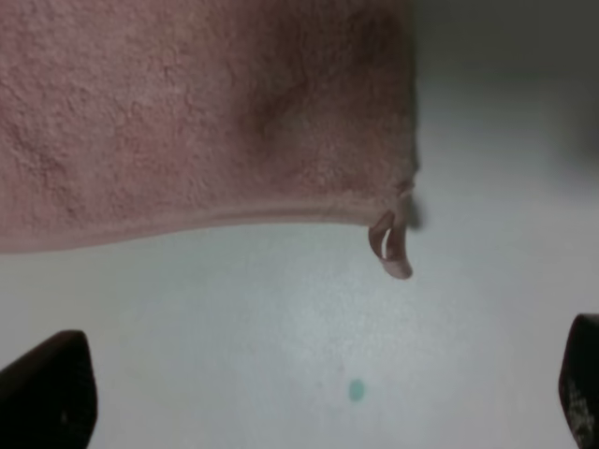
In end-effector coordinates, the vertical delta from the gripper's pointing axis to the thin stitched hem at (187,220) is 5 millimetres up.
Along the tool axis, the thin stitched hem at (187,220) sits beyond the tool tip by 73 millimetres.
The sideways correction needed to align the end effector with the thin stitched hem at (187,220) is 42 millimetres to the left.
